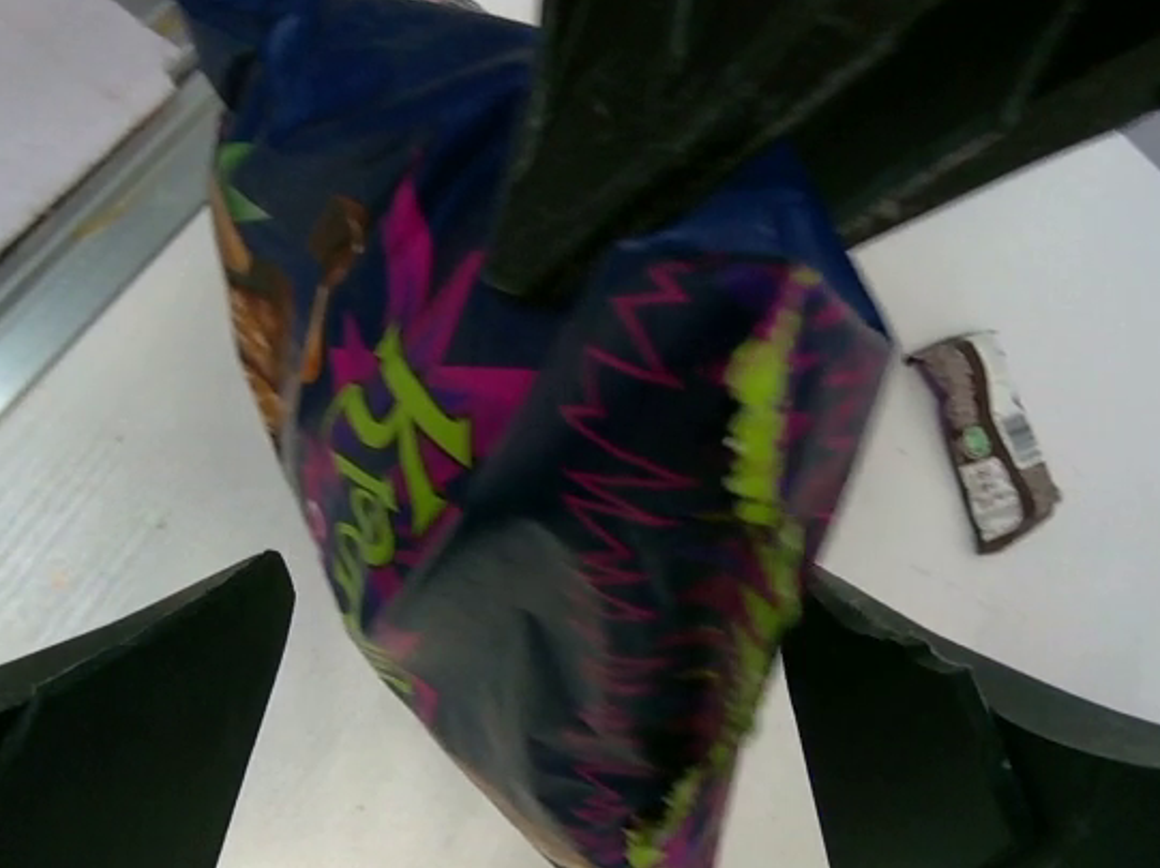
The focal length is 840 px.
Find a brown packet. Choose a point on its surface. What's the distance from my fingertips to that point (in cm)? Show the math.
Where the fingertips would meet: pixel (531, 580), depth ≈ 14.9 cm
Brown packet: pixel (1006, 483), depth ≈ 45.6 cm
Ahead = object depth - fingertip depth = 45.6 - 14.9 = 30.7 cm
Right of the fingertips ≈ 24.7 cm
Down from the fingertips ≈ -1.8 cm
Distance = √(ahead² + right² + down²) = √(30.7² + 24.7² + (-1.8)²) = 39.4 cm
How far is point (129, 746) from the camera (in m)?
0.097
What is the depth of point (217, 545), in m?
0.331
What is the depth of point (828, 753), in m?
0.124
